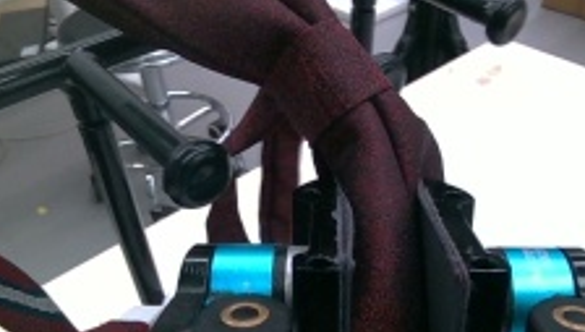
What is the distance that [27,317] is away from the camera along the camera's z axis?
0.107 meters

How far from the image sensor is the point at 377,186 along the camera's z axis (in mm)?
81

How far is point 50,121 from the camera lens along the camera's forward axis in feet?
5.511

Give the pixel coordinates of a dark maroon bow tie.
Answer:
(267,6)

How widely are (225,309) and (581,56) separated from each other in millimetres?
2022

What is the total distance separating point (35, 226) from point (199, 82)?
68.8 cm

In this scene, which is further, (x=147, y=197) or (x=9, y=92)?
(x=147, y=197)

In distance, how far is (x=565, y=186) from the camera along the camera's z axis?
36.4 centimetres

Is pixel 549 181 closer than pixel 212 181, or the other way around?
pixel 212 181

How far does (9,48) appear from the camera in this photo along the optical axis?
197.3 centimetres

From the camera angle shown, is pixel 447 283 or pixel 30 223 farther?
pixel 30 223

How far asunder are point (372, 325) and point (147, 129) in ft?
0.175

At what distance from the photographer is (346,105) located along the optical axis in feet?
0.272

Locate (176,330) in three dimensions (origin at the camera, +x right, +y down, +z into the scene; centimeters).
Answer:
(-1.5, 2.2, 7.5)

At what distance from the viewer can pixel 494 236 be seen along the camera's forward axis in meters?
0.332

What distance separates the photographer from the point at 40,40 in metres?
2.003

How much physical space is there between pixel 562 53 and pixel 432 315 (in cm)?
199.6

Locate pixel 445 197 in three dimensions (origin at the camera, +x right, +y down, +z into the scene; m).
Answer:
(0.024, 0.005, 0.087)

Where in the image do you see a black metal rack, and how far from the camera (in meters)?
(163,155), 0.099 meters
